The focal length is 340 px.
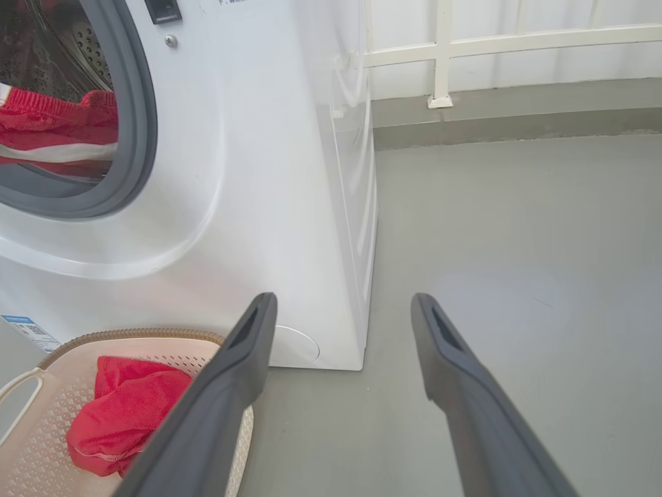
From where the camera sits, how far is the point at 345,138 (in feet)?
1.04

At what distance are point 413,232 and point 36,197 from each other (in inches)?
23.45

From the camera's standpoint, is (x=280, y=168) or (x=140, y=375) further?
(x=140, y=375)

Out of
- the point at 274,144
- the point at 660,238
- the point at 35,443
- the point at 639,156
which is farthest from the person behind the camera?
the point at 639,156

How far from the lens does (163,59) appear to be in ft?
0.77

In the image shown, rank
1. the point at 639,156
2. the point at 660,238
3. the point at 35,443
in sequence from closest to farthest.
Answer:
the point at 35,443 → the point at 660,238 → the point at 639,156

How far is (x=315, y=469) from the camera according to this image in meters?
0.40

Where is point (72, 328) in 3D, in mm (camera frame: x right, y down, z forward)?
(-385, 120, 496)

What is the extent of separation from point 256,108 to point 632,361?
0.54 meters

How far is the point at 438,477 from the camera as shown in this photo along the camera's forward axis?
1.209 feet

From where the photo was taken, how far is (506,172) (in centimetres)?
81.4

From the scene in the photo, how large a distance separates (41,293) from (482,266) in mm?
673

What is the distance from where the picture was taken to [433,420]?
0.41 meters

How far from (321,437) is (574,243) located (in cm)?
54.5

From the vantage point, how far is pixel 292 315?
1.263 feet

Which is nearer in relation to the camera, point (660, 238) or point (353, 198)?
point (353, 198)

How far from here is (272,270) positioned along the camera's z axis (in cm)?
33.8

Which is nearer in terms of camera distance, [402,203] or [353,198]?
[353,198]

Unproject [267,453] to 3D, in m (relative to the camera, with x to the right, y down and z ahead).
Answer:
(-0.079, 0.252, 0.415)

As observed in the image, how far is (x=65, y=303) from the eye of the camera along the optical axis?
0.45 metres

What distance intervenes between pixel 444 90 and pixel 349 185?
75.8 centimetres

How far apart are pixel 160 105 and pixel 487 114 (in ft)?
2.90

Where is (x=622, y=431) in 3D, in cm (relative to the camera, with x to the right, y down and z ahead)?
(33.1, 20.8, 37.0)
